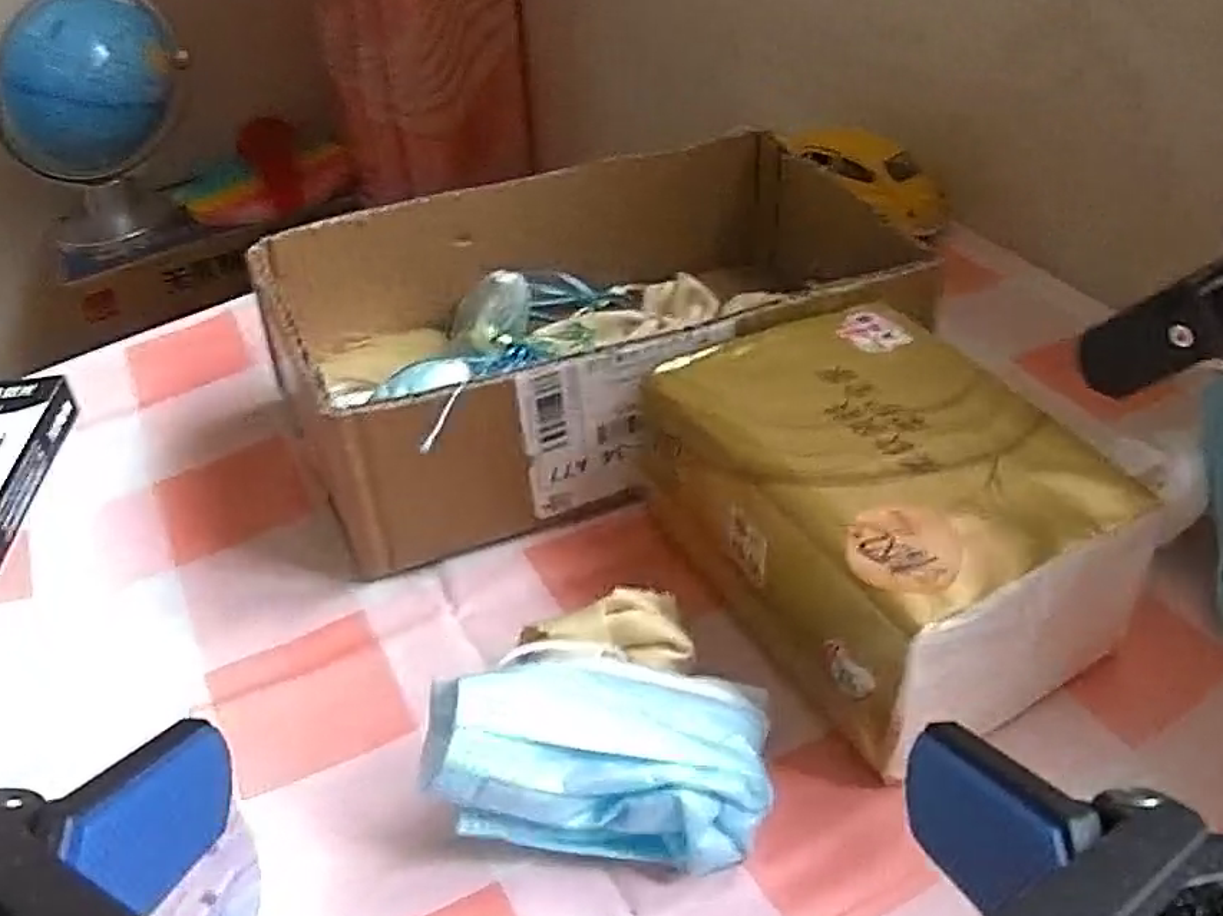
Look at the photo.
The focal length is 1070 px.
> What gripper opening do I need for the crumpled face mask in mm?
50 mm.
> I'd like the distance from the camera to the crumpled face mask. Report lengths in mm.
235 mm.
